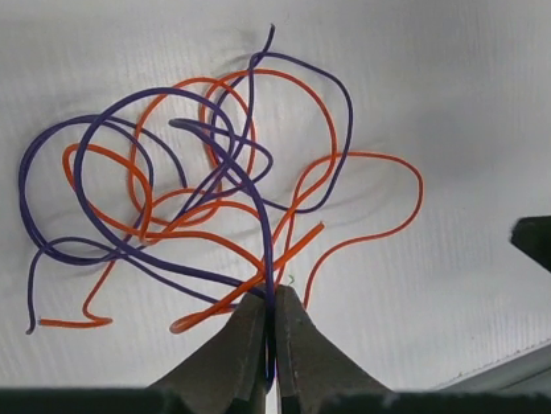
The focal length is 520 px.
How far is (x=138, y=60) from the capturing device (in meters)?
0.208

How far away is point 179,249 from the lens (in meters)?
0.226

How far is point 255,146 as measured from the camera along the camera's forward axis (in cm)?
23.1

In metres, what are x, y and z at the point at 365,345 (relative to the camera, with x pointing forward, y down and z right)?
(0.271, 0.076, 0.047)

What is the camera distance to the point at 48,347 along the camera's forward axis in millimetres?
212

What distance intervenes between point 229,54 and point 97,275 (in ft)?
0.362

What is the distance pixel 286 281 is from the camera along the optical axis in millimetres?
247

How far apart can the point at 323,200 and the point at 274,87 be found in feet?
0.189

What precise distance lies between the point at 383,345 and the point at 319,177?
0.102m

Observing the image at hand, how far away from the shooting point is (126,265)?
0.219 meters

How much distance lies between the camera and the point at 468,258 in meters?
0.285

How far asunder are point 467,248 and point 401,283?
0.046 meters

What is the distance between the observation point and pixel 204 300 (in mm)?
235

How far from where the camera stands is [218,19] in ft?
0.711

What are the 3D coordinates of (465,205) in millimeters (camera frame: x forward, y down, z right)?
(278, 0, 103)

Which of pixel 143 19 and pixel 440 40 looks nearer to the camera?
pixel 143 19

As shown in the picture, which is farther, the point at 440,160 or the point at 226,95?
the point at 440,160

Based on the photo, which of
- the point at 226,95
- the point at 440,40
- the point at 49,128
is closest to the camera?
the point at 49,128

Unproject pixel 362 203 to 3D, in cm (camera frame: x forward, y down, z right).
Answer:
(25.5, -0.1, 4.2)

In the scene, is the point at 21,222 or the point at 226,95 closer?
the point at 21,222

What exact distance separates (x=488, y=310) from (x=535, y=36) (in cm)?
15.4

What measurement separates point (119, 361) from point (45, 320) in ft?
0.123

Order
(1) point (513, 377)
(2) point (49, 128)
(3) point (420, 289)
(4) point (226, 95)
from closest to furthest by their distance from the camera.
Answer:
(2) point (49, 128)
(4) point (226, 95)
(3) point (420, 289)
(1) point (513, 377)
